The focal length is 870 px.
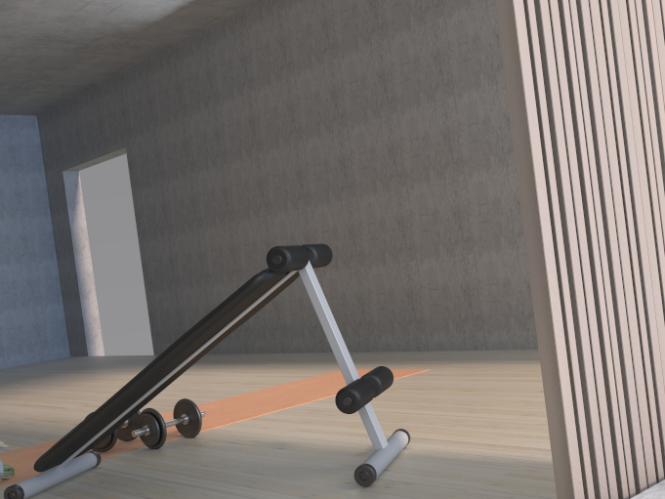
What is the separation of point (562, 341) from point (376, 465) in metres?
1.45

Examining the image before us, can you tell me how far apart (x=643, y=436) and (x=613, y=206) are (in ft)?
1.24

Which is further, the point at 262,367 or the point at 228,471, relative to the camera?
the point at 262,367

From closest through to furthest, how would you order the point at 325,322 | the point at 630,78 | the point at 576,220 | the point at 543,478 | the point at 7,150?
the point at 576,220 < the point at 630,78 < the point at 543,478 < the point at 325,322 < the point at 7,150

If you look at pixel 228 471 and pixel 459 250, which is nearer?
pixel 228 471

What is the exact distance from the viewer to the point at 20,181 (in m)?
9.80

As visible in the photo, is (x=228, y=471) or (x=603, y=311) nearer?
(x=603, y=311)

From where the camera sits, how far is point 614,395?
1331 millimetres

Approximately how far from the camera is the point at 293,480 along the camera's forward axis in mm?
2749

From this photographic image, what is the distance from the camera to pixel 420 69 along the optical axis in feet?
18.6

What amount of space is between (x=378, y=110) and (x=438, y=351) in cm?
169

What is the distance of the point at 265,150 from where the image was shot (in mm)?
6944

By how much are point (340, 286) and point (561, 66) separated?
5.14 meters

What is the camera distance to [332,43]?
6.26 metres

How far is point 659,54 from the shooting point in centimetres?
154

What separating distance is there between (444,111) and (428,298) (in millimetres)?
1229

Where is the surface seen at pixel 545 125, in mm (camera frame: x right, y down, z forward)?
(314, -182, 1276)

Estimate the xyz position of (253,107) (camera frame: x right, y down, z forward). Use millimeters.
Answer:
(-632, -1131, 7006)

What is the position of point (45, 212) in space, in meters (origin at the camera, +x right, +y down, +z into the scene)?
(-3.25, -0.42, 9.94)

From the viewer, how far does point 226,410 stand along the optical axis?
438 cm

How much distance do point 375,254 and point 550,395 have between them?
4830 millimetres

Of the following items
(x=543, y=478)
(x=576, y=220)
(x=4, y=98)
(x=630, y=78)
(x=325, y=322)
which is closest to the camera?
(x=576, y=220)

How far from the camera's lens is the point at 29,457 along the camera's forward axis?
3.79 m
